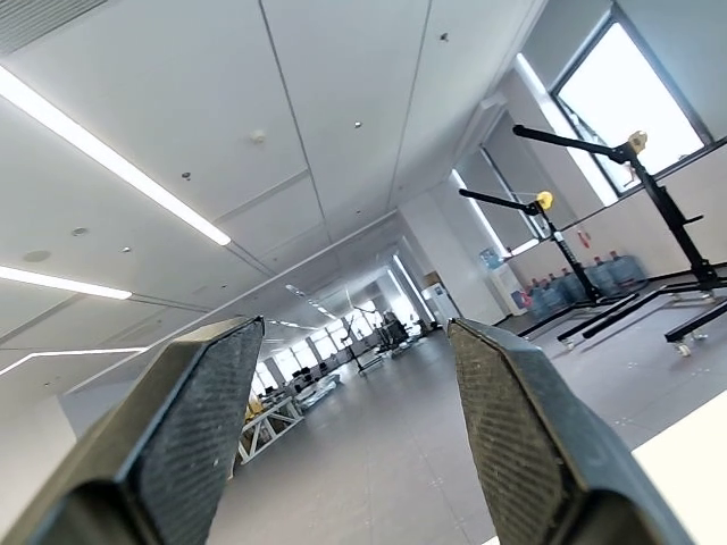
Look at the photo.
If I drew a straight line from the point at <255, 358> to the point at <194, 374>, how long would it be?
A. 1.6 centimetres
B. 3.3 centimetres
B. 3.3 centimetres
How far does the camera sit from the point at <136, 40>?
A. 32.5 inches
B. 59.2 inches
B. 59.2 inches
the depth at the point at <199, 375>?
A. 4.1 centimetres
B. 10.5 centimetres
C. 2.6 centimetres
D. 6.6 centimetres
D. 6.6 centimetres
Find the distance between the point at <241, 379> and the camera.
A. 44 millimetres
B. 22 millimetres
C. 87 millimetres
C. 87 millimetres
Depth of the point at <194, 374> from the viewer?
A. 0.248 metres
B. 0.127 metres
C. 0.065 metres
C. 0.065 metres
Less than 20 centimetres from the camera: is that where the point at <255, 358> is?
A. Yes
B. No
A. Yes
